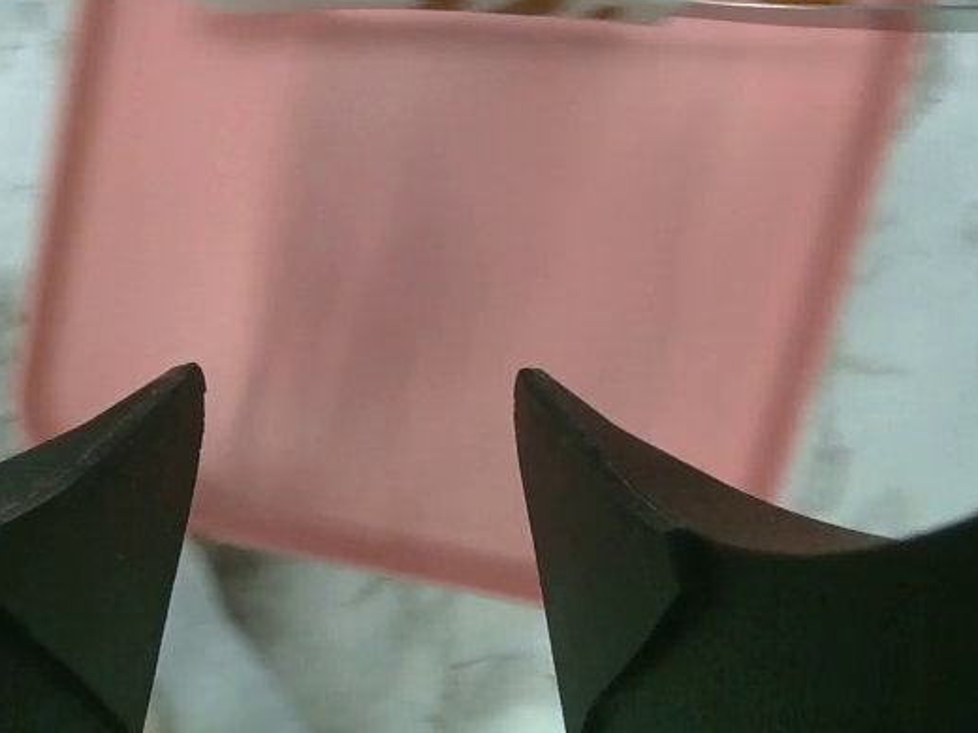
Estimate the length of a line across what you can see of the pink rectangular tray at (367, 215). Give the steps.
True size ≈ 22.6 cm
Opposite edges: (64, 113), (844, 258)
Size in pixels = √((844 − 64)² + (258 − 113)²) = 793 px
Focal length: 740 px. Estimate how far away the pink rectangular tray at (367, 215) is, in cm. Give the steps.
Depth = focal length × true size / size in pixels = 740 × 22.6 / 793 = 21.1 cm
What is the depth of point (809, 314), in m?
0.21
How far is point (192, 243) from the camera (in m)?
0.21
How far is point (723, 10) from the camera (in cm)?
20.5
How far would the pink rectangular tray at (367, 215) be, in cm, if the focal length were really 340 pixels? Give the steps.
Depth = focal length × true size / size in pixels = 340 × 22.6 / 793 = 9.7 cm
